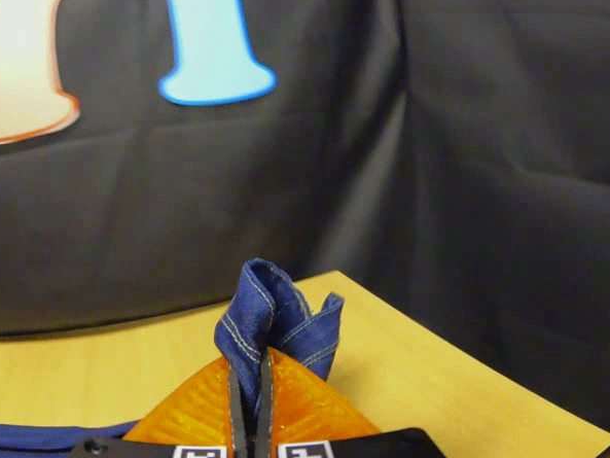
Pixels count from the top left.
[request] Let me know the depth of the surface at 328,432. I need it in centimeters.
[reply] 8.1
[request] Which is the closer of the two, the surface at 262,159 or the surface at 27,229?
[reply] surface at 27,229
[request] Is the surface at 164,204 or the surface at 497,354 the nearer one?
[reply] surface at 164,204
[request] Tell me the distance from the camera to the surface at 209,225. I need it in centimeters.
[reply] 43.4
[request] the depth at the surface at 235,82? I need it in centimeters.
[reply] 38.1
